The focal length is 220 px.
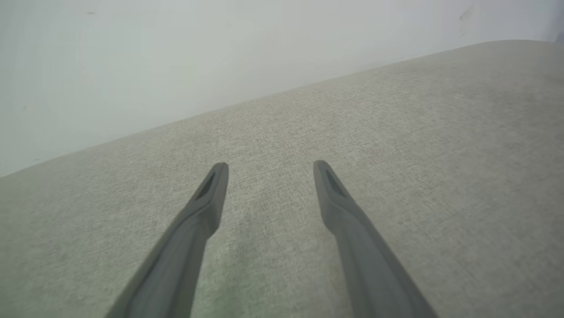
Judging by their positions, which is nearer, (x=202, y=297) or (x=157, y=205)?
(x=202, y=297)

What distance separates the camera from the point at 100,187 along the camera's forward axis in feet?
0.635

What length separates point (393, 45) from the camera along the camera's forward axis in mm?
536

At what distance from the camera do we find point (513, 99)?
202 mm

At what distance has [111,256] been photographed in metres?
0.131

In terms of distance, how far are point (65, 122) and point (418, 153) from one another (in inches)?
24.32

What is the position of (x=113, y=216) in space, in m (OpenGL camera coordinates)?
(-0.129, -0.050, -0.160)

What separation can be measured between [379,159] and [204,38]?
40.9cm

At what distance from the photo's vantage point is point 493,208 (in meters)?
0.118

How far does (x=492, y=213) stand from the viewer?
115 millimetres

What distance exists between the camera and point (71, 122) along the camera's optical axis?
1.407 ft

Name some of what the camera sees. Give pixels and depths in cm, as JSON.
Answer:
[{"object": "pale wall", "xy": [176, 58], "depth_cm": 42.2}]

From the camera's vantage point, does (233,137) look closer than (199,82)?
Yes

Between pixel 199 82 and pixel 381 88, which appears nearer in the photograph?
pixel 381 88

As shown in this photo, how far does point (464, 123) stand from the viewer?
0.182 meters

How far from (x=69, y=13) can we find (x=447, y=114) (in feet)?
1.878

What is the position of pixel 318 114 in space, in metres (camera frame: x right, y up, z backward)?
(0.041, 0.041, -0.238)

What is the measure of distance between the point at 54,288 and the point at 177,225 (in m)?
0.125
